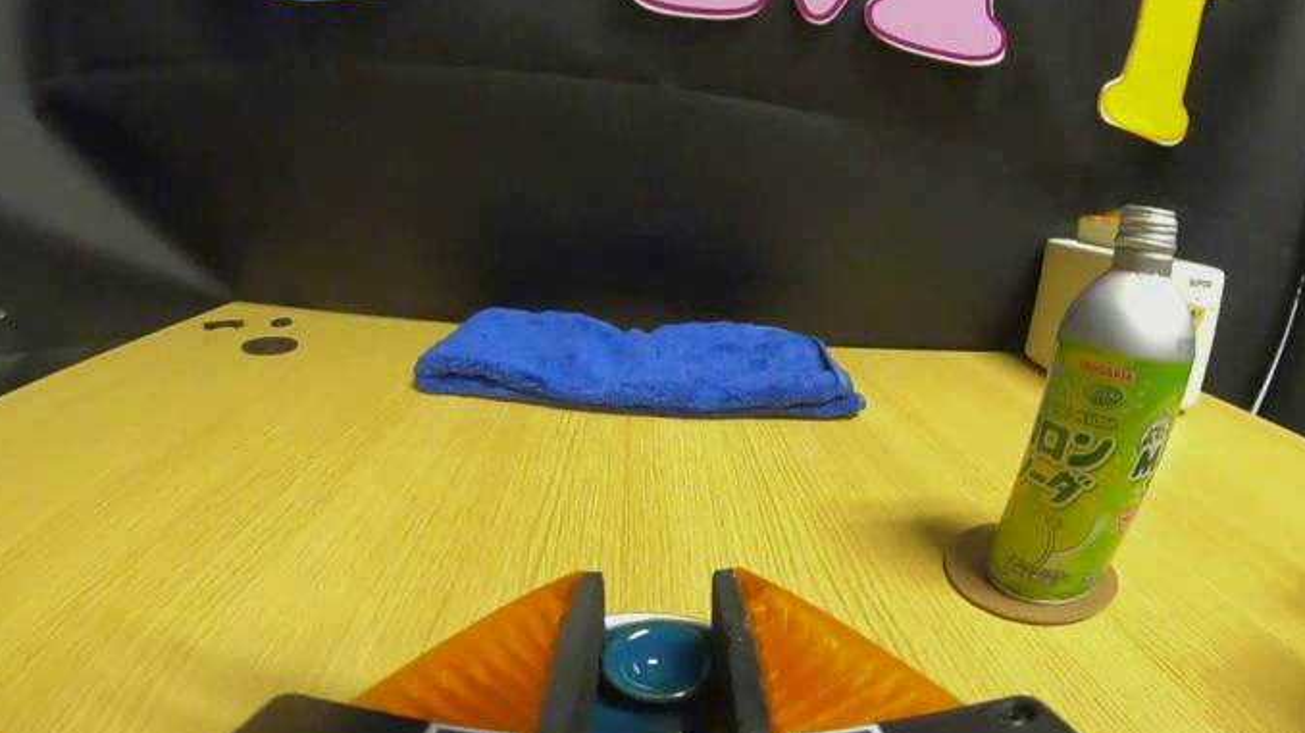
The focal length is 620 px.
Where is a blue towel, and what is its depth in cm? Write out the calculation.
Pixel: (549, 358)
Opposite edges: (427, 352), (849, 377)
Apparent span = √((849 - 427)² + (377 - 352)²) = 423 px
Real span ≈ 33.6 cm
Distance = focal length × real span / apparent span = 620 × 33.6 / 423 = 49.2 cm
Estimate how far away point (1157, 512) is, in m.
0.282
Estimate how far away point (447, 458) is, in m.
0.341
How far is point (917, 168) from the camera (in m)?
0.585
